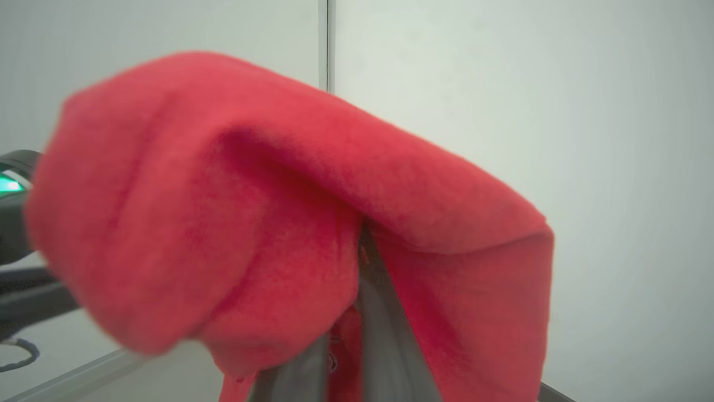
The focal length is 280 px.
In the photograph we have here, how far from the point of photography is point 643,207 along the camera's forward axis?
37.9 cm

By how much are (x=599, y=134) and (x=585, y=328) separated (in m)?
0.345

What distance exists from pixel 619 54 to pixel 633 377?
1.743 ft

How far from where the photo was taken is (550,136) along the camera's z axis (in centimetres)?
44.2

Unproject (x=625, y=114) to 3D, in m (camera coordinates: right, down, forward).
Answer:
(0.389, -0.154, 0.369)

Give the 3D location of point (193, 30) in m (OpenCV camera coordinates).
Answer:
(-0.310, -0.358, 0.487)

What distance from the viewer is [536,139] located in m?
0.458

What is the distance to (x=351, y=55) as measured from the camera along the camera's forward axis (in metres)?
0.690

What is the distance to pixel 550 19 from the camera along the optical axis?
0.399 metres

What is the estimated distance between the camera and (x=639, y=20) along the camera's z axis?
12.98 inches

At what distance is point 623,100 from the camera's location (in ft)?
1.201

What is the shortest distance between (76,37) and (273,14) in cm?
38.3

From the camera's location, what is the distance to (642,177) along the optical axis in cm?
37.2

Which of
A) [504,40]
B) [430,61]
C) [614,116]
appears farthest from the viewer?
[430,61]

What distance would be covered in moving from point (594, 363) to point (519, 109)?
493 millimetres

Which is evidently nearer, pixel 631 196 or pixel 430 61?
pixel 631 196

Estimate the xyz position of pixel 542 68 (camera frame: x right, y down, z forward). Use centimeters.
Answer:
(30.2, -24.9, 42.5)

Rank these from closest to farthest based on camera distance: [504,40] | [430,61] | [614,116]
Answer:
[614,116] < [504,40] < [430,61]

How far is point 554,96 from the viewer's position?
1.395 feet

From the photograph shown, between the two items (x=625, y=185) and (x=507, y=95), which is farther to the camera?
(x=507, y=95)

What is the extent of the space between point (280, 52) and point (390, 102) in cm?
28.7

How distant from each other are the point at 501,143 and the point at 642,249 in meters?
0.278
